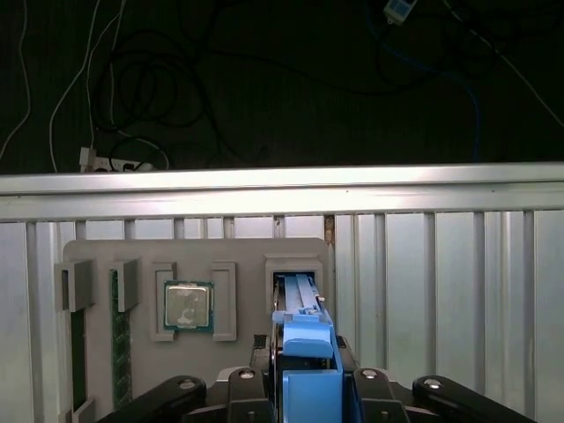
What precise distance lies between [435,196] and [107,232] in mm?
264

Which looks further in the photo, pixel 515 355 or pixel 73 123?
pixel 73 123

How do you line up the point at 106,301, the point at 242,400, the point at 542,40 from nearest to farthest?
the point at 242,400, the point at 106,301, the point at 542,40

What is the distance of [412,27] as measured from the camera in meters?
1.098

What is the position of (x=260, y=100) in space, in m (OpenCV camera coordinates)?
(-0.068, -0.368, 1.103)

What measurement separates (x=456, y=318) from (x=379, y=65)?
1010 millimetres

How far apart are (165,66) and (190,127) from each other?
0.211 m

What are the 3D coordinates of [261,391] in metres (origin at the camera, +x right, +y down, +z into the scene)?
(-0.006, 0.050, 0.098)

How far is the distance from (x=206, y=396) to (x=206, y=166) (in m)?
1.049

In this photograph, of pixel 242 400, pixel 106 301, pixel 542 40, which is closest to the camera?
pixel 242 400

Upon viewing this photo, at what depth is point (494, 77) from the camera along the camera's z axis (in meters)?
1.105

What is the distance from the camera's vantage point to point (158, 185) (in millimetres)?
277

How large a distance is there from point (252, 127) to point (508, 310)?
0.942 m

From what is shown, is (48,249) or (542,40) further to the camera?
(542,40)

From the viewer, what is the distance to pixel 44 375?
281 millimetres

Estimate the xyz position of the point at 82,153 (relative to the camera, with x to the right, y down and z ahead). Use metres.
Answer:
(-0.612, -0.191, 1.060)

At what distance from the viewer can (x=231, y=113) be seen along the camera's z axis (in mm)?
1105

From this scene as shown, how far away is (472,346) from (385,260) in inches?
3.96

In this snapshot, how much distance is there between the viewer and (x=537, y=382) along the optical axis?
0.919 ft

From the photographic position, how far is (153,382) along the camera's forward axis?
0.272m

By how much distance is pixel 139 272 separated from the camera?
0.268 m

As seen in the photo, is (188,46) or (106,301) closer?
(106,301)

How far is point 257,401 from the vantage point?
9.2 centimetres
